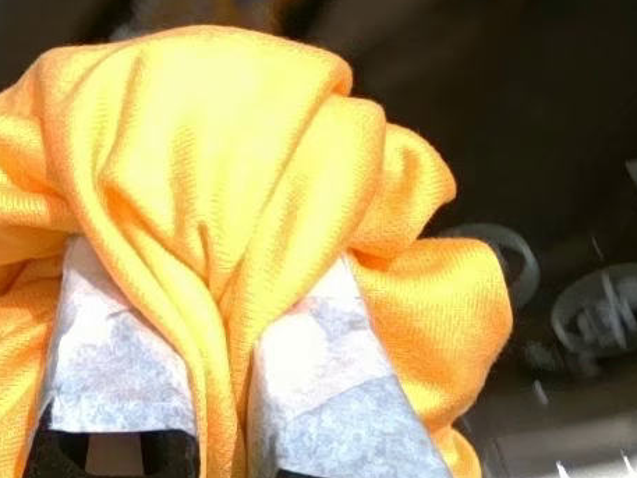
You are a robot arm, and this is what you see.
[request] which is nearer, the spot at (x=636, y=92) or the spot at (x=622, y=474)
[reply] the spot at (x=636, y=92)
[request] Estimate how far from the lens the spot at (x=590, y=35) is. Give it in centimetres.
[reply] 34 cm
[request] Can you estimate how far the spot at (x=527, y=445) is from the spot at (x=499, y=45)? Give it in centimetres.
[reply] 30 cm
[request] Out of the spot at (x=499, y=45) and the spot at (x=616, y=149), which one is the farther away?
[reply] the spot at (x=616, y=149)
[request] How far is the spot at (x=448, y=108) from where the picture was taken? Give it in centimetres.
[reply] 35 cm
